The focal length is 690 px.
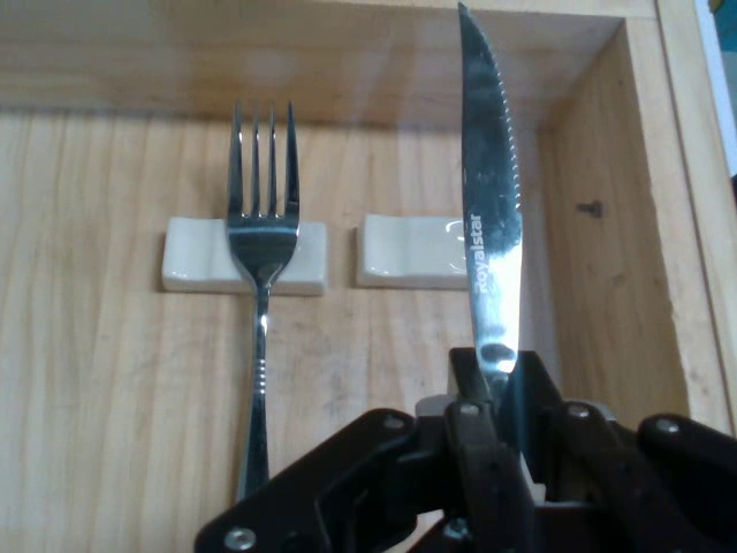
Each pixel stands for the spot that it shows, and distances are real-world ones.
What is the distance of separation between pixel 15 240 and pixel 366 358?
0.574ft

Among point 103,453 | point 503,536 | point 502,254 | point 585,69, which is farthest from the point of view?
point 585,69

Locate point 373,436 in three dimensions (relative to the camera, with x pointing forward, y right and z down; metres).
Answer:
(0.132, 0.001, 0.030)

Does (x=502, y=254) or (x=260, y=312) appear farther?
(x=260, y=312)

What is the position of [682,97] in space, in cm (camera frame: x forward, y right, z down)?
(28.4, 12.6, -7.2)

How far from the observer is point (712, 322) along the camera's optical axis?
25.1cm

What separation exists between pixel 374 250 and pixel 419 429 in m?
0.194

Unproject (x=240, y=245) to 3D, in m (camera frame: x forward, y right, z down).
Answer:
(0.318, -0.059, -0.014)

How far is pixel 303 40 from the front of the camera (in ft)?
1.028

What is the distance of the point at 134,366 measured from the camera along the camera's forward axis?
12.41 inches

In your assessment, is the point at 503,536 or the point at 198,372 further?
the point at 198,372

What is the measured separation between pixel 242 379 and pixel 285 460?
41 millimetres

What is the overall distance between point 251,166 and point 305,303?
0.238ft

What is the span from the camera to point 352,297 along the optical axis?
33.6 cm

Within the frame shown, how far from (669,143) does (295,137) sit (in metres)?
0.163

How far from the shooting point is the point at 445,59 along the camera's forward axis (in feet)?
1.065

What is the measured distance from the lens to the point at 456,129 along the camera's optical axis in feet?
1.227

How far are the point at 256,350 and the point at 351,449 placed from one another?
18.3cm

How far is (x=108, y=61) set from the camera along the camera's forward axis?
32.7cm

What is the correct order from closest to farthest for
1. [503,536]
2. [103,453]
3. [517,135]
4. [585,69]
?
1. [503,536]
2. [103,453]
3. [585,69]
4. [517,135]

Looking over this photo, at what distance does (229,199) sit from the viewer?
0.325 meters

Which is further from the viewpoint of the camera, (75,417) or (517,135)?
(517,135)

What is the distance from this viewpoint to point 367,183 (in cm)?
35.8
